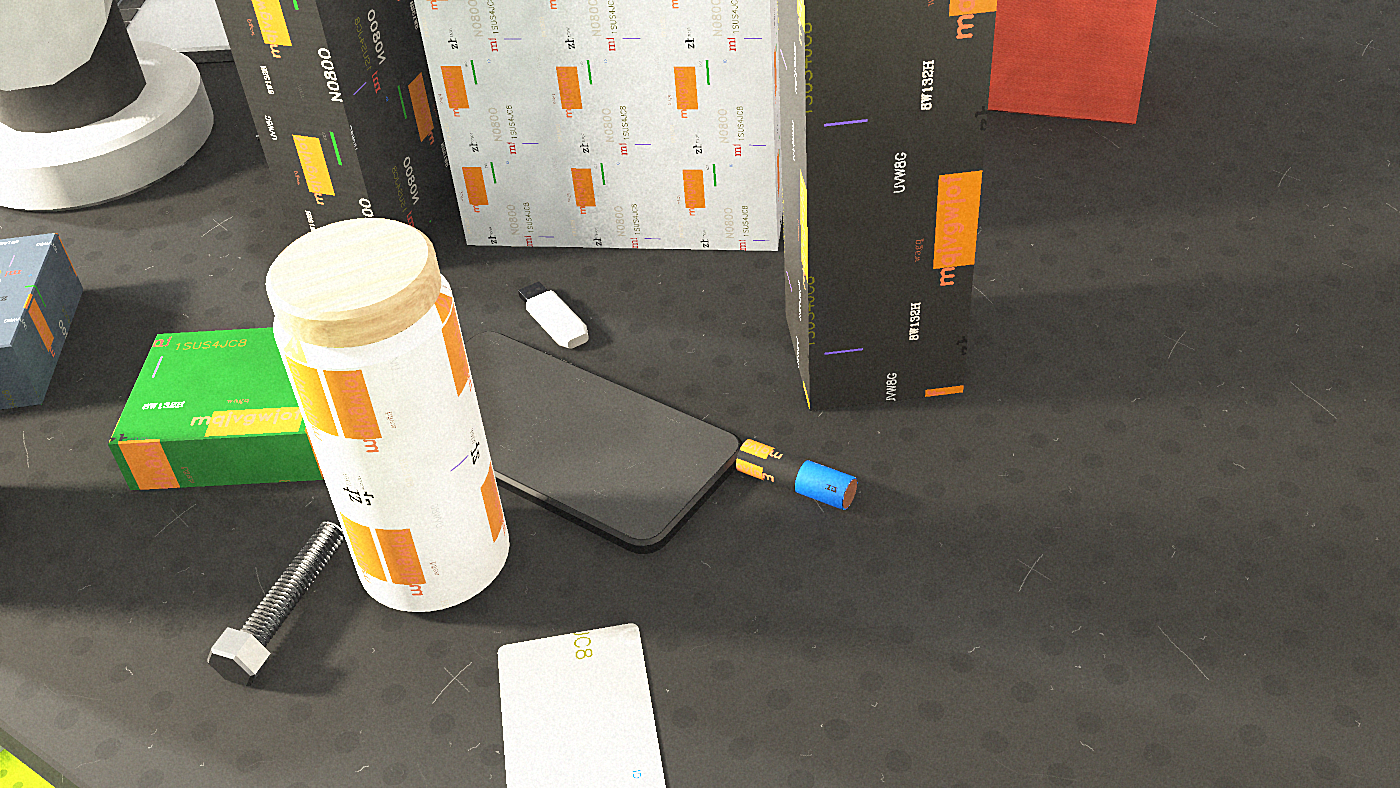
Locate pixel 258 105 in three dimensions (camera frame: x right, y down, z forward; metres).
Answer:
(-0.212, -0.139, 0.654)

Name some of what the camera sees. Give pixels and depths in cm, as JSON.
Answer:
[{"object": "battery", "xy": [796, 474], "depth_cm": 55.8}, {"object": "bolt", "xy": [253, 637], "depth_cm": 50.6}]

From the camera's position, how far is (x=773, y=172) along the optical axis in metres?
0.663

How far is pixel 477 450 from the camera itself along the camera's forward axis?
499mm

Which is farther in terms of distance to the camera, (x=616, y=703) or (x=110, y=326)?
(x=110, y=326)

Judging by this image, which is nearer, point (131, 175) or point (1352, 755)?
point (1352, 755)

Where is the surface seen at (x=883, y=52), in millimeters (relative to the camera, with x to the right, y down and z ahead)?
(66, -123, 491)

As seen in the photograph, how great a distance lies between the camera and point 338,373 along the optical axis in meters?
0.444

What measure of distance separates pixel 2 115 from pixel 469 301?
312 mm

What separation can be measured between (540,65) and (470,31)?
0.116 ft

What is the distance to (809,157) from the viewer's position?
1.695 ft

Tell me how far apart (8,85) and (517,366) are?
0.336 metres

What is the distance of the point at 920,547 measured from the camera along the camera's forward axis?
54.1 cm

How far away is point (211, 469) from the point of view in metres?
0.585

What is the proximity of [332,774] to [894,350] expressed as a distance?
28.3 cm

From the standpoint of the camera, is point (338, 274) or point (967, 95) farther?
point (967, 95)

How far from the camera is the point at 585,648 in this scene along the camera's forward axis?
51.3cm

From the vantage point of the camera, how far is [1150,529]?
0.540m
